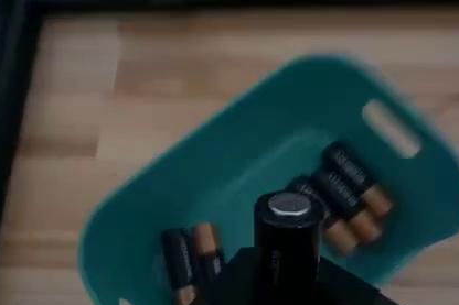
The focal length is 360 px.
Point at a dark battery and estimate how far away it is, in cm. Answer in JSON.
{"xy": [288, 210], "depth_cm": 7.0}
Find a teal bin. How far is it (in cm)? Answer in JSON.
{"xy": [256, 146], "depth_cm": 20.0}
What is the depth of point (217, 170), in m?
0.192
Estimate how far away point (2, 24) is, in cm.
23.4
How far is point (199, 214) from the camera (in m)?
0.202
